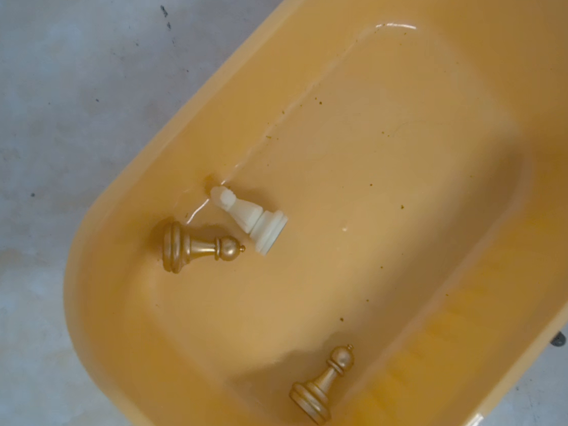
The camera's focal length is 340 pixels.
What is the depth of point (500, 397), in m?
0.135
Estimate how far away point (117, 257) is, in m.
0.154
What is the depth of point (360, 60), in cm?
19.4
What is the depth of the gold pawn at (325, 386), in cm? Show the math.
Real size: about 3.8 cm
Edges: (303, 409), (353, 359)
Size in pixels = sqrt((353 - 303)^2 + (409 - 359)^2) = 71 px
Depth = focal length * real size / size in pixels = 340 * 3.8 / 71 = 18.2 cm
